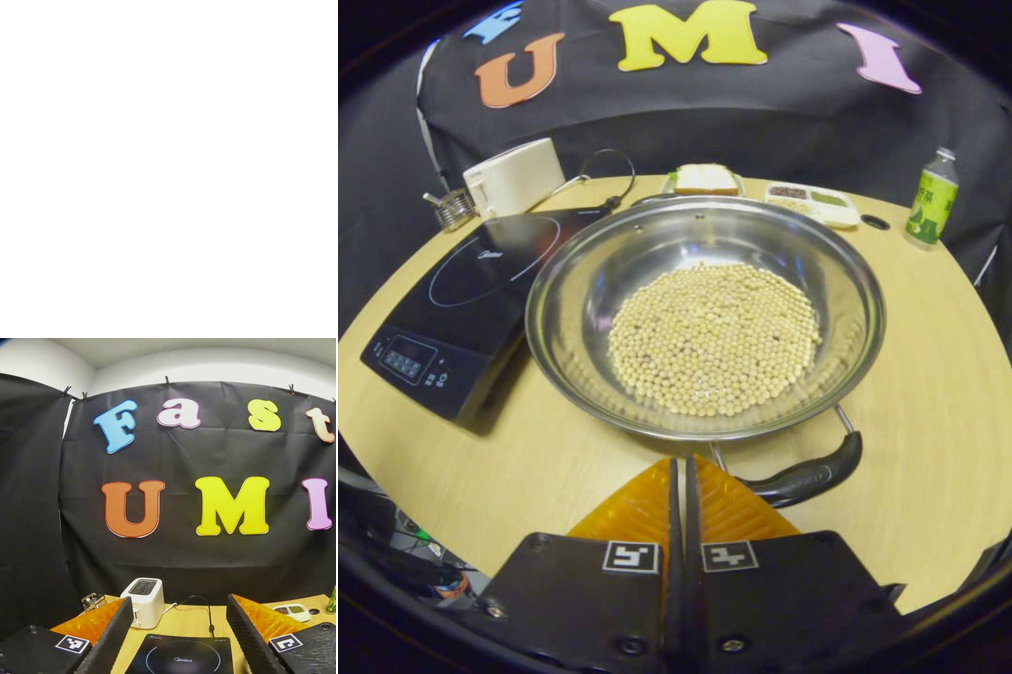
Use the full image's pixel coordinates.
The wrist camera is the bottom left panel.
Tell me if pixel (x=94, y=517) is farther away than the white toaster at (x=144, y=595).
yes
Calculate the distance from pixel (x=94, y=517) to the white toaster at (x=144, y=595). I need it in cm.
Around 49 cm, point to point.
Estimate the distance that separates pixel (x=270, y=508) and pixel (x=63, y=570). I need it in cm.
~106 cm
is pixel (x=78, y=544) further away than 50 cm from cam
yes
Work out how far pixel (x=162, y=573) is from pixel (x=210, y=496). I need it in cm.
It's about 45 cm.
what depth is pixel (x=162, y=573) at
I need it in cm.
80 cm.
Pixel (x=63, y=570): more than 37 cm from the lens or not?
yes
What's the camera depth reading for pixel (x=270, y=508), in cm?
I'd say 75 cm.
